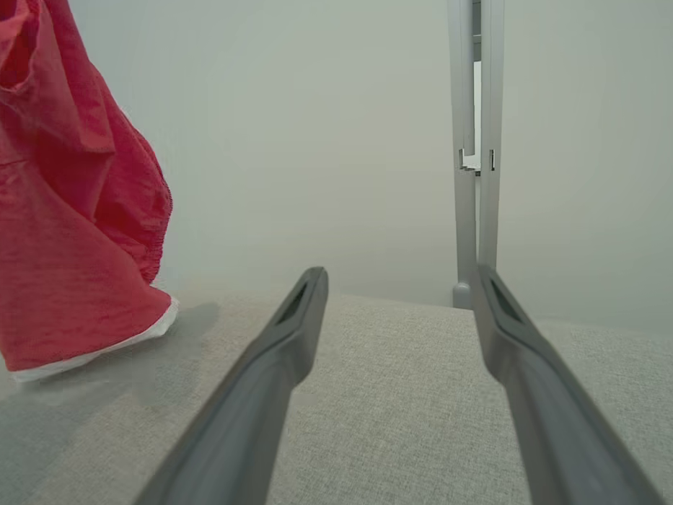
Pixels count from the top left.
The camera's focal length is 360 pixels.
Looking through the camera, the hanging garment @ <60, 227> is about 34 centimeters away.
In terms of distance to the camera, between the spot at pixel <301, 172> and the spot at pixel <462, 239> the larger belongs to the spot at pixel <301, 172>.
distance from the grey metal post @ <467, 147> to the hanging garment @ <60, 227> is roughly 55 centimeters
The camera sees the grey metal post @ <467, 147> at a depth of 59 centimeters.
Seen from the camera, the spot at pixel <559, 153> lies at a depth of 52 centimeters.
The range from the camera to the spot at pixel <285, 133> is 76 centimeters.
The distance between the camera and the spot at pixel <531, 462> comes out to 6 centimeters.
